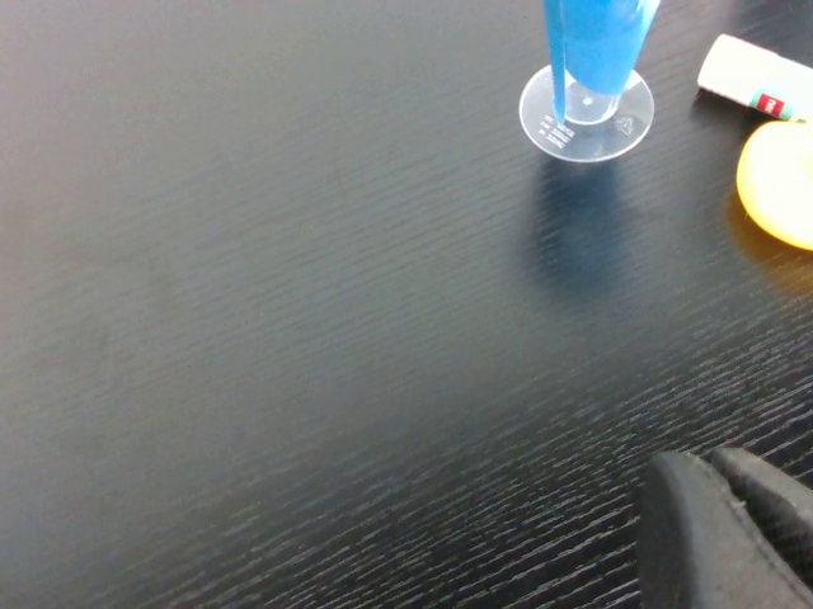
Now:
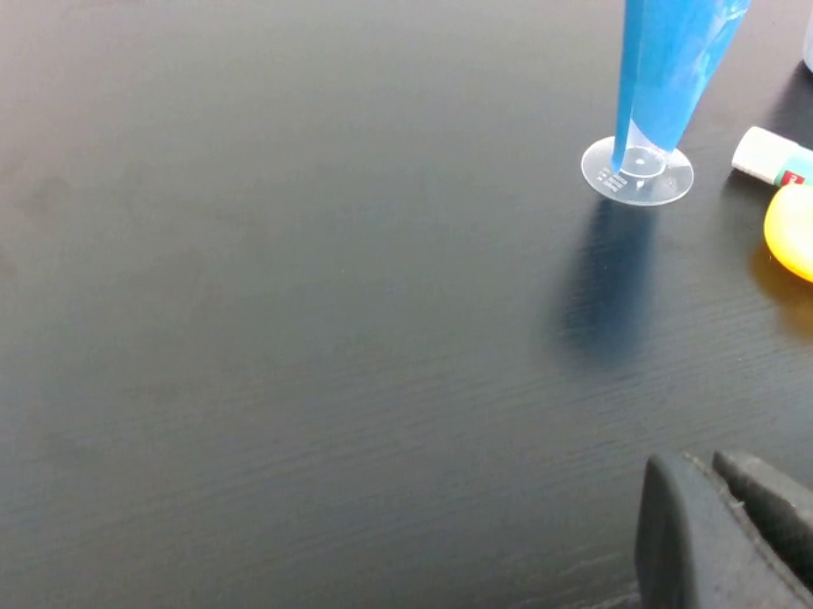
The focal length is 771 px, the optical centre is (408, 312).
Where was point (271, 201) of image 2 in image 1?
[171, 226]
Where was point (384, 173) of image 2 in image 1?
[295, 163]
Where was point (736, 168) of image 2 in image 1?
[703, 88]
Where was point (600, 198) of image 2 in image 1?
[545, 158]
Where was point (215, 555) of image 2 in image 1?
out of view
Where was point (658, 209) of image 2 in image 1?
[614, 163]
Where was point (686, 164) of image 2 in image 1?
[644, 90]
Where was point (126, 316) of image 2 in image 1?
[35, 414]
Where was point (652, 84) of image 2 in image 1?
[583, 36]
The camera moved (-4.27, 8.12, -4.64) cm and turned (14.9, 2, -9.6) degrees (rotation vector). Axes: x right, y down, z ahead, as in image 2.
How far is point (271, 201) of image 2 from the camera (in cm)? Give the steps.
Match in image 1: (171, 226)
Lens distortion: small
Without the rotation = (171, 226) rotated by (-14.9, -2, 9.6) degrees = (143, 386)
Parallax in y = 386 - 201 = 185 px
Pixels from centre = 386 - 312 = 74 px
Depth = (focal length * move down - pixels from centre * move ahead) / parallax = (771 * 8.12 - 74 * (-4.64)) / 185 = (6260.52 - (-343.36)) / 185 = 6603.88 / 185 = 35.7 cm
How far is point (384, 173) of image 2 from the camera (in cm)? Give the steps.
Match in image 1: (295, 163)
Lens distortion: small
Without the rotation = (295, 163) rotated by (-14.9, -2, 9.6) degrees = (279, 346)
Parallax in y = 346 - 173 = 173 px
Pixels from centre = 346 - 312 = 34 px
Depth = (focal length * move down - pixels from centre * move ahead) / parallax = (771 * 8.12 - 34 * (-4.64)) / 173 = (6260.52 - (-157.76)) / 173 = 6418.28 / 173 = 37.1 cm
